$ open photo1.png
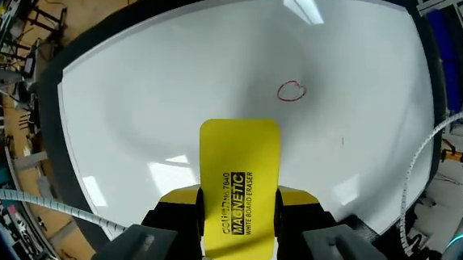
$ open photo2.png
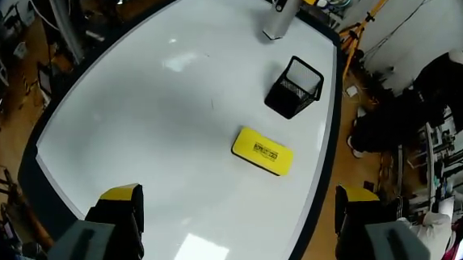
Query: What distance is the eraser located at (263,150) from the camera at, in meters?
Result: 0.293 m.
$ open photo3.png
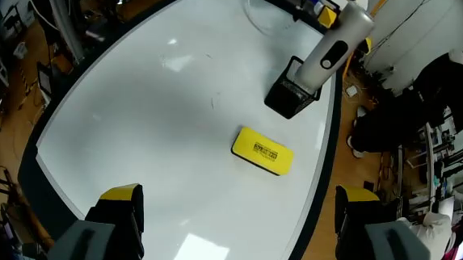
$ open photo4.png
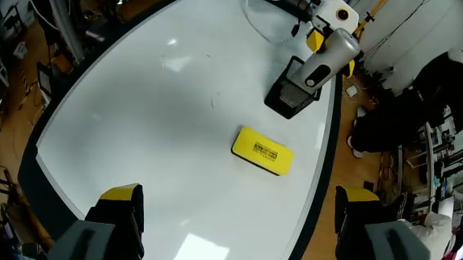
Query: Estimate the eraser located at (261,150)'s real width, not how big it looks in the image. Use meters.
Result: 0.054 m.
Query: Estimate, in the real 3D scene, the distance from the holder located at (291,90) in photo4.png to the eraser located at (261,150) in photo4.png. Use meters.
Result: 0.120 m.
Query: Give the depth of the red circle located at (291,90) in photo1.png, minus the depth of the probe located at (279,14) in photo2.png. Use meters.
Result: -0.112 m.
